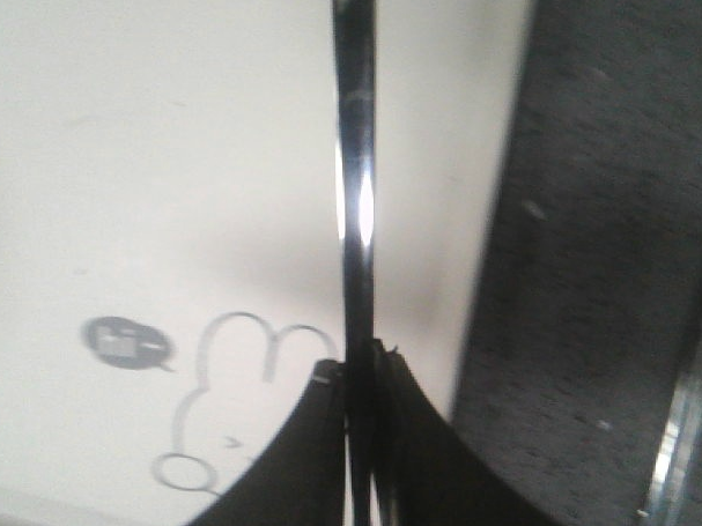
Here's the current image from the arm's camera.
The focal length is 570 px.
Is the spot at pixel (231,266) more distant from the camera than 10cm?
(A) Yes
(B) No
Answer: (A) Yes
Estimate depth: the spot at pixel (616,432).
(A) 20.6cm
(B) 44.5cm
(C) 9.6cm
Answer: (A) 20.6cm
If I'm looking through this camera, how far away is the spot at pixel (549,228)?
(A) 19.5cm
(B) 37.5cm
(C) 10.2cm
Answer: (A) 19.5cm
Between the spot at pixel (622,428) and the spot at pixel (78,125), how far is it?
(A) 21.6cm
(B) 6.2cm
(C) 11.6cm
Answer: (A) 21.6cm
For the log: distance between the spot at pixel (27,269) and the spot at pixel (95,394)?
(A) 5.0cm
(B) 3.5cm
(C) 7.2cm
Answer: (A) 5.0cm
